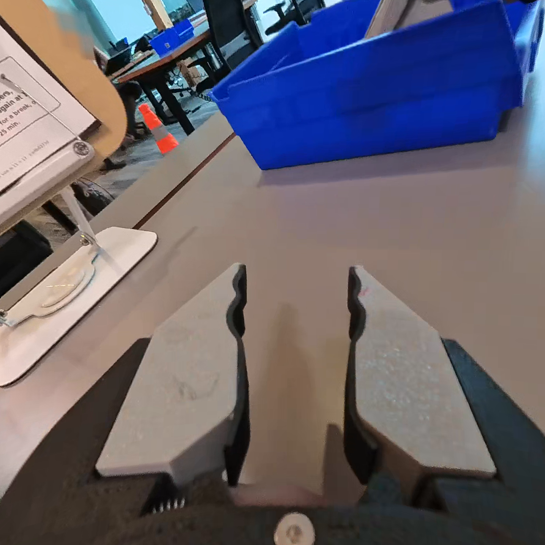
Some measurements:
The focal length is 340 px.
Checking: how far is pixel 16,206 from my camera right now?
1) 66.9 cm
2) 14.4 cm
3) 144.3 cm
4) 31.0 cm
4
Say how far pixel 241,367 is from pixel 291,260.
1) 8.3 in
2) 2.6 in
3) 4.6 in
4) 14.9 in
1
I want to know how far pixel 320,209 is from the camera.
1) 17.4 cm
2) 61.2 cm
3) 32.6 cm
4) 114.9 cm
3
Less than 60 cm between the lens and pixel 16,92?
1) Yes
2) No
1
